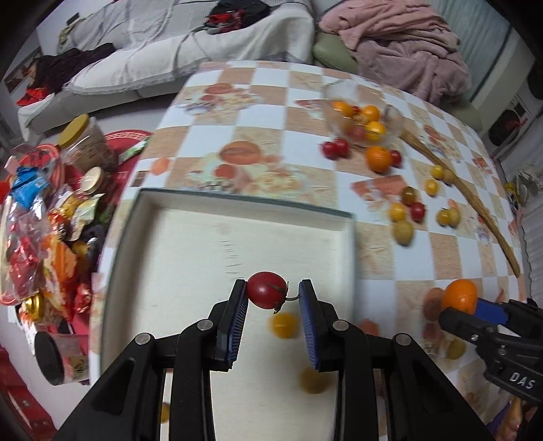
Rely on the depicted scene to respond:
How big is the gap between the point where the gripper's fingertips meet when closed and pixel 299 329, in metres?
0.07

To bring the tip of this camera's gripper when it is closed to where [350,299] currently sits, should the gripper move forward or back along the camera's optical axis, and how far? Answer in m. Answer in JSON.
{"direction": "forward", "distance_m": 0.025}

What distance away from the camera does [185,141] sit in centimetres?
24.5

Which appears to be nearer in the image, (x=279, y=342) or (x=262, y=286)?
(x=262, y=286)

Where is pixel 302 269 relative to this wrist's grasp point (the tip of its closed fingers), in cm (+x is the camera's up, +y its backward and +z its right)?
(0.0, -5.9, 2.7)

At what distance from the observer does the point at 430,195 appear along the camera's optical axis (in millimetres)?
240

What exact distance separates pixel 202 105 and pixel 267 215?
23.1cm

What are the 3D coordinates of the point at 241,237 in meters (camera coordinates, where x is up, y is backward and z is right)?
(-0.005, -0.197, -0.030)

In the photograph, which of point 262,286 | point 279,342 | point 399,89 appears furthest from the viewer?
point 399,89

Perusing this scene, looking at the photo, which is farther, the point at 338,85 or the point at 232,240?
the point at 338,85

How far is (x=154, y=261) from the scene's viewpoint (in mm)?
182

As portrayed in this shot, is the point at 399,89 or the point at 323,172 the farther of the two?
the point at 399,89

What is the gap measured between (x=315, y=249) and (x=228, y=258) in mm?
83

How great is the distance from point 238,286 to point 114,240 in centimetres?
18.2

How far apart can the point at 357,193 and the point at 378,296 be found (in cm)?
11.8

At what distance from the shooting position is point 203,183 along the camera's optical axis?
0.22 m

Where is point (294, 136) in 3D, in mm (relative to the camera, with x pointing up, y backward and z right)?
(126, -257, 28)

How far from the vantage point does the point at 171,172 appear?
0.738 feet

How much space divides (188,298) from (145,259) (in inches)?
2.47

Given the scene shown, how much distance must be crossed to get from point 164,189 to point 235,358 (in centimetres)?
16.5

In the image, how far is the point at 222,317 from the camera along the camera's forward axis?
0.09 metres

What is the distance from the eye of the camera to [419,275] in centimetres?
19.6

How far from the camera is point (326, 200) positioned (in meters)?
0.22

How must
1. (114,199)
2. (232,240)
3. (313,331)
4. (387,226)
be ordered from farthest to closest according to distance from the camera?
(114,199) → (387,226) → (232,240) → (313,331)

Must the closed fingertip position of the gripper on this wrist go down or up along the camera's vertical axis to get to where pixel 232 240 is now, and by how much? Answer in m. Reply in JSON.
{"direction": "up", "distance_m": 0.027}

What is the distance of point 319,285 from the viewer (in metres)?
0.18

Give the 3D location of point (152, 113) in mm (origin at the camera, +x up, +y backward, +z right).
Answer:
(762, -1021, -776)
